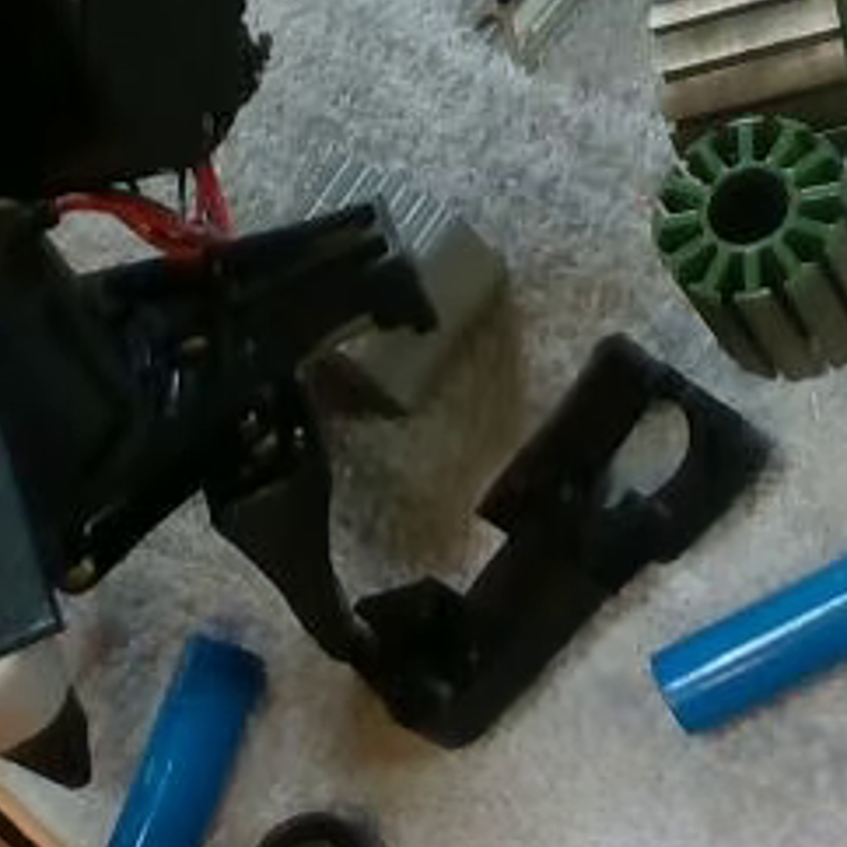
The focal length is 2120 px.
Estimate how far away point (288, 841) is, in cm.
43.7
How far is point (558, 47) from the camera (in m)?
0.493
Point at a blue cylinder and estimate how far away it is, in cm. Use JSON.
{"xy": [820, 621], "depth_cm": 39.5}
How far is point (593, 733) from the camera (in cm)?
42.5
